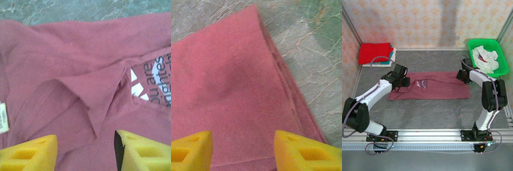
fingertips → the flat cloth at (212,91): 4.6 cm
